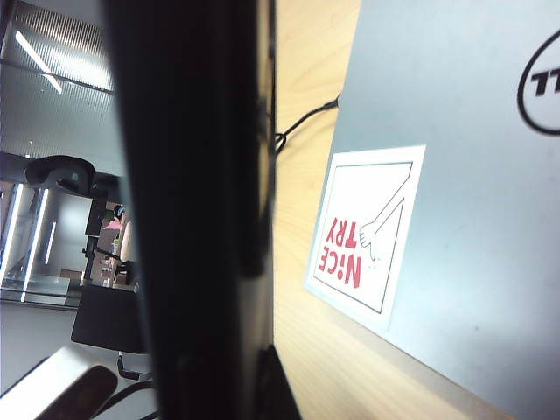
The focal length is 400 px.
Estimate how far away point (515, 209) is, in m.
0.140
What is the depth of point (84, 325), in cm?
308.8
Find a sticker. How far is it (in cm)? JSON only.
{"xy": [372, 184], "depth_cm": 22.3}
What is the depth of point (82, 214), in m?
4.973
